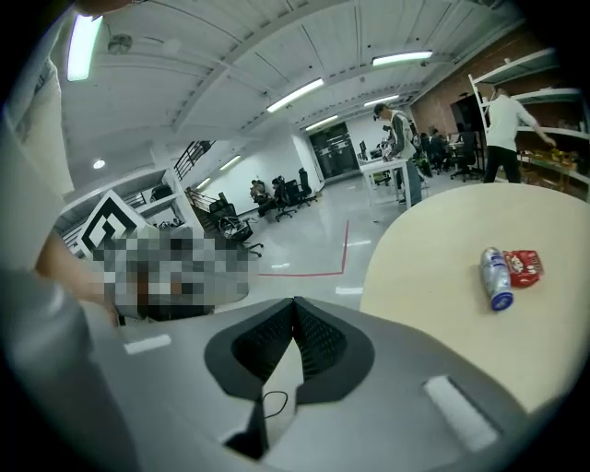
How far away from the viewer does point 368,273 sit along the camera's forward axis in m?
0.258

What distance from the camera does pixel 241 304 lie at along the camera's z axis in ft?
4.487

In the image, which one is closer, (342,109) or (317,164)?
(342,109)

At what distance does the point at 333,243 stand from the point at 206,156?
5.367 meters

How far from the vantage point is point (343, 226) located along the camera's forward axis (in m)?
2.169

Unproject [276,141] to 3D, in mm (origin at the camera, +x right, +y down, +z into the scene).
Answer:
(-666, -3094, 4366)

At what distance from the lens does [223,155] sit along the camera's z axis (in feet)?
15.524

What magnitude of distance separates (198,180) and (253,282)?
6.053m

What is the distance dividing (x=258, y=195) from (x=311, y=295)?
4338 millimetres

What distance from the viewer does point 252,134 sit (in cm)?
377.5

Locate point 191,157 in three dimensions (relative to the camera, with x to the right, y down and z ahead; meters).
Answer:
(-4.258, -3.002, 4.561)

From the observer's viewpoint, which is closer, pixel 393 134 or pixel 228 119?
pixel 393 134

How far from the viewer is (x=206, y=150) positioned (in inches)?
163.79

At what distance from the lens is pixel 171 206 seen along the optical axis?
1776 mm

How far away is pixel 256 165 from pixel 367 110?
195.60 inches

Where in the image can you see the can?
(495, 279)

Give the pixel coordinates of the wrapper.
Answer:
[526,266]

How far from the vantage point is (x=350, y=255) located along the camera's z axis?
1453mm

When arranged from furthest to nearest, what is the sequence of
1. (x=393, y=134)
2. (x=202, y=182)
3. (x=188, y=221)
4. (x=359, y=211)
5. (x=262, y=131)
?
(x=202, y=182) → (x=262, y=131) → (x=359, y=211) → (x=188, y=221) → (x=393, y=134)
